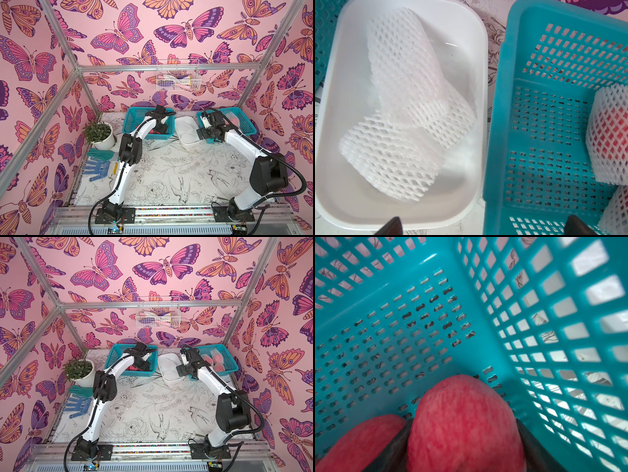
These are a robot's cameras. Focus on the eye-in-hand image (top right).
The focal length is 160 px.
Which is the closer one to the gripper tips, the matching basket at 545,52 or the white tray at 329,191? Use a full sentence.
For the matching basket at 545,52 versus the white tray at 329,191, the item nearer the tool tip is the white tray.
